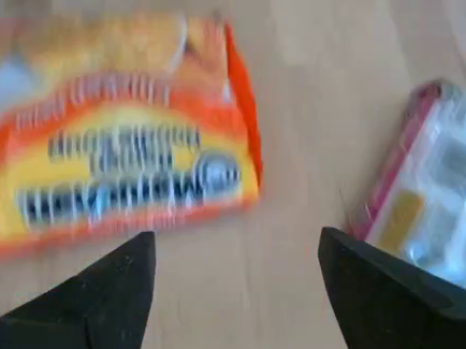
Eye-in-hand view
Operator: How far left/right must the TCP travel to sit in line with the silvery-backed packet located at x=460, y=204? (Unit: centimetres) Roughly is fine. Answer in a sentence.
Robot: The lateral move that lines the hand up with the silvery-backed packet located at x=460, y=204 is 12 cm to the right.
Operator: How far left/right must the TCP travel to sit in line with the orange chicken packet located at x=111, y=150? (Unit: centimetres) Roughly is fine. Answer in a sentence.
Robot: The lateral move that lines the hand up with the orange chicken packet located at x=111, y=150 is 5 cm to the left.
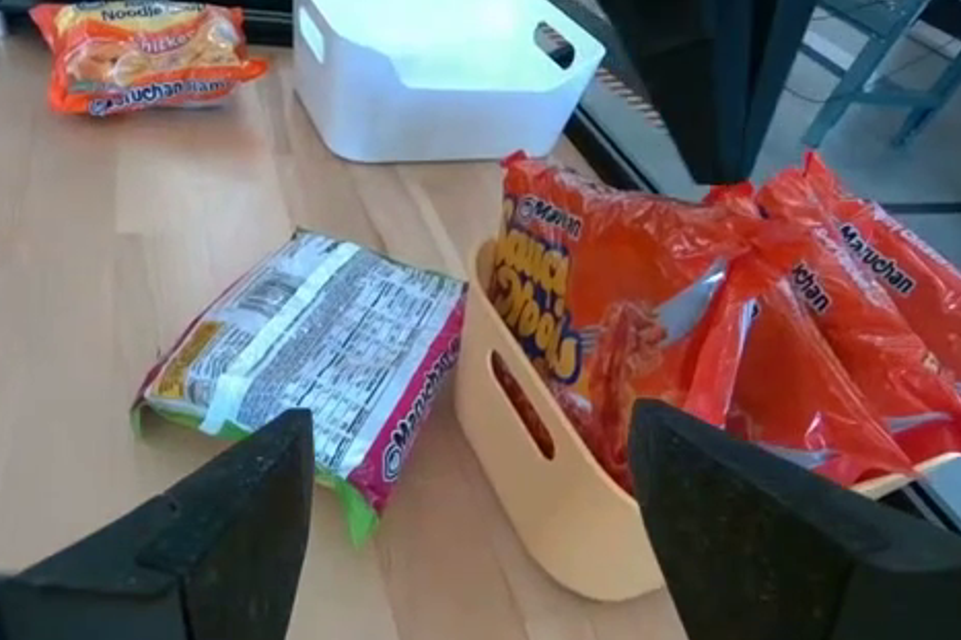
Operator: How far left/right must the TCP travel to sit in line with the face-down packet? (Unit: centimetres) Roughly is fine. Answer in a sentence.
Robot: The lateral move that lines the hand up with the face-down packet is 4 cm to the left.
